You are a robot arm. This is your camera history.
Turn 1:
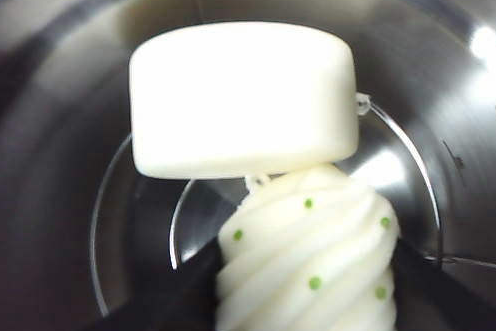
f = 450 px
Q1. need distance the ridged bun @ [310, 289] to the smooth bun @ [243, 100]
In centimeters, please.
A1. 4.4

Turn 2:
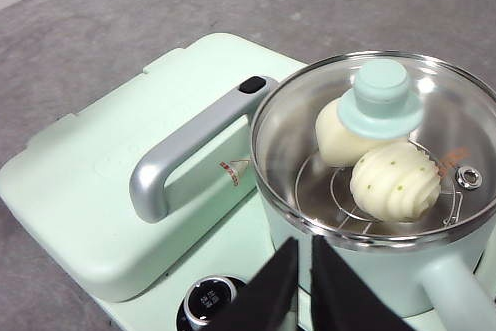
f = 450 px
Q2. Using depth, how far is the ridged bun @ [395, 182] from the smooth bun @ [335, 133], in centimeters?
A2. 5.8

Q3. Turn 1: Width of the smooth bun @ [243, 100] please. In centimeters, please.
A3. 3.6

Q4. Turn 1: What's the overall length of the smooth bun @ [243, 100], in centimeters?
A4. 5.5

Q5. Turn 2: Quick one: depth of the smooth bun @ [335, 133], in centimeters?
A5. 30.7

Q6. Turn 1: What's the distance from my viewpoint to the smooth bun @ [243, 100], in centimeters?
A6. 10.2

